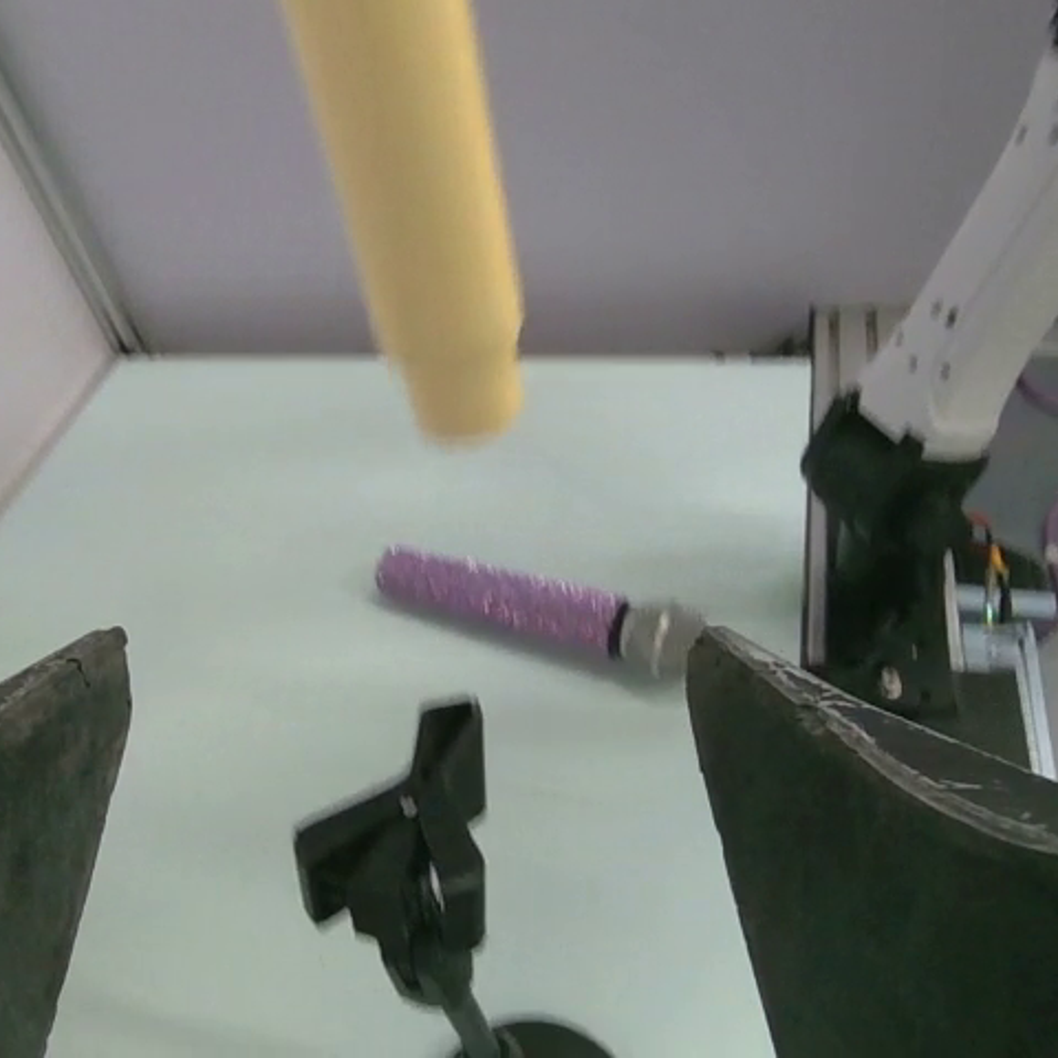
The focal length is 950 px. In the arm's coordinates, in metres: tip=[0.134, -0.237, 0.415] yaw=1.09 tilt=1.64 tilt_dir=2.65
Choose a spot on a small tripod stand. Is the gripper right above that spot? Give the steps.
Small tripod stand: at (386, 854)
Spot straight below the gripper: below the picture
Gap right in the picture ~ -0.031 m
Gap up in the picture ~ 0.018 m
Picture right, in the arm's axes = (cos(yaw), sin(yaw)) = (cos(1.09), sin(1.09)) = (0.462, 0.887)
Picture up, in the arm's axes = (-sin(yaw), cos(yaw)) = (-0.887, 0.462)
Move = gap right * picture right + gap up * picture up = -0.031 * (0.462, 0.887) + 0.018 * (-0.887, 0.462) = (-0.030, -0.019) m
Target = tip + move = (0.134, -0.237) + (-0.030, -0.019) = (0.104, -0.256) m
Distance to move = sqrt((-0.030)**2 + (-0.019)**2) = 0.036 m
Lined up (within 0.02 m)? 0.036 >= 0.02, so no
